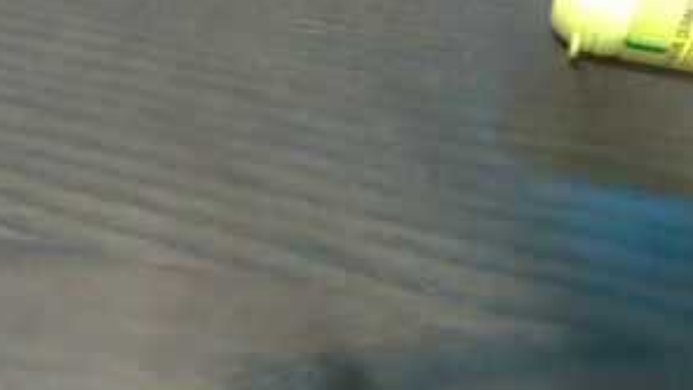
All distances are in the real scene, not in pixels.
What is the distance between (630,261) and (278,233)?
0.294ft

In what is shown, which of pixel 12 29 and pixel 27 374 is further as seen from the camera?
pixel 12 29

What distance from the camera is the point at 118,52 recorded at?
23.2 cm

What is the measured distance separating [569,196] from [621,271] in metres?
0.024

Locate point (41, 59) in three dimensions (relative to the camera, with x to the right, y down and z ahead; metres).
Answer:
(-0.087, -0.039, 0.234)

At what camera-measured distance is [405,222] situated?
197mm

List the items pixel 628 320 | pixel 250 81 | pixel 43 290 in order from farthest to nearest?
pixel 250 81 → pixel 43 290 → pixel 628 320

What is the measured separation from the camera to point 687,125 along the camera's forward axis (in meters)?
0.200

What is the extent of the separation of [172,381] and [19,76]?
10.5 cm

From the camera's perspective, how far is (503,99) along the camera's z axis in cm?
21.0

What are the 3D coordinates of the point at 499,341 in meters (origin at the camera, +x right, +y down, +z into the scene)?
(0.037, 0.035, 0.179)

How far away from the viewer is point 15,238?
0.680 feet

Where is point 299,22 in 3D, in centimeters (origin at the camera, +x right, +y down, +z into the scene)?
(-1.3, -5.1, 23.0)

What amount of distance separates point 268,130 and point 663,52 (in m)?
0.107

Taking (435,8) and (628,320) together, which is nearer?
(628,320)

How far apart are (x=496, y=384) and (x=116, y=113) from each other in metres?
0.128

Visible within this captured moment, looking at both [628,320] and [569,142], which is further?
[569,142]

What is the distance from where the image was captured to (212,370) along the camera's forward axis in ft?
0.608

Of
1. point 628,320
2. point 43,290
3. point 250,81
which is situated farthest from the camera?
point 250,81

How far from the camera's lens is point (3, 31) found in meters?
0.240

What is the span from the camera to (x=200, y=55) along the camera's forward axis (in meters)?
0.228

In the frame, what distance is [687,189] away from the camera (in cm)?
19.1

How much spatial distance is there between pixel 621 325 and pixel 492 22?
0.097 metres
